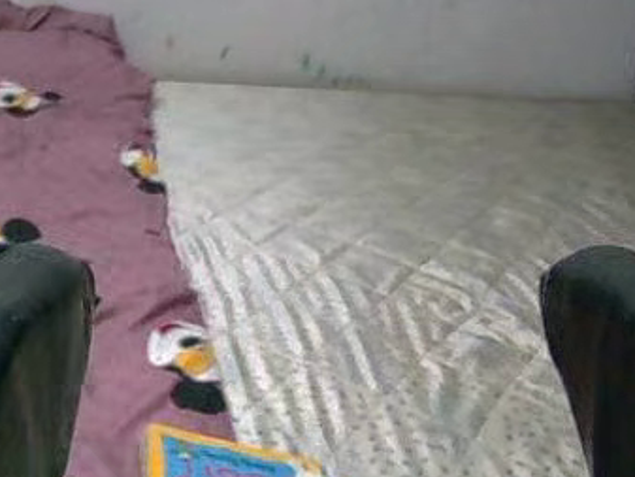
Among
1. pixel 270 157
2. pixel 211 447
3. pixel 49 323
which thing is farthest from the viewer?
pixel 270 157

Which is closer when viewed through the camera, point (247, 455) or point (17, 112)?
point (247, 455)

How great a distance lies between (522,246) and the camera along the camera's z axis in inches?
43.75

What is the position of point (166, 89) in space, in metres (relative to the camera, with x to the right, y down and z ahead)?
(-0.299, -0.295, 1.503)

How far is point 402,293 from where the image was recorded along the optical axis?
0.941m

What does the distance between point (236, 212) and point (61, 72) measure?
484 millimetres

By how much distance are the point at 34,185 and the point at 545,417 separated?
68.2cm

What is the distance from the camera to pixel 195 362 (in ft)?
2.409

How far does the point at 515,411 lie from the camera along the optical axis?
772mm

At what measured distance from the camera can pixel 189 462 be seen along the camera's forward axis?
1.952 feet

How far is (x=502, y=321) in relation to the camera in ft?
3.013

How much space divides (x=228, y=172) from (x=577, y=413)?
1.103 metres

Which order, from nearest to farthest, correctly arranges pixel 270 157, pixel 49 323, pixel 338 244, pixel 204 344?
pixel 49 323 < pixel 204 344 < pixel 338 244 < pixel 270 157

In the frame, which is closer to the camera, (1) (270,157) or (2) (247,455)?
(2) (247,455)

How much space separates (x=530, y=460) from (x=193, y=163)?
2.296 feet

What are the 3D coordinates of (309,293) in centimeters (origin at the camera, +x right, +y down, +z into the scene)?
(-1.0, 6.4, 90.8)

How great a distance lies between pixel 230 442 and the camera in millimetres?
667

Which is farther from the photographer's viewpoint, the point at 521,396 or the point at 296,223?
the point at 296,223

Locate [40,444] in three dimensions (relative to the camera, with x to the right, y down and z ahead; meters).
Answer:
(-0.030, 0.022, 0.080)

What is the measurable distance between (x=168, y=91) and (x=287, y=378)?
883 millimetres

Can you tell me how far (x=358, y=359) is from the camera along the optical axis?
811 millimetres

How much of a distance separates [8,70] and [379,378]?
874 mm

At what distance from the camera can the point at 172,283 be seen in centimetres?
83.2
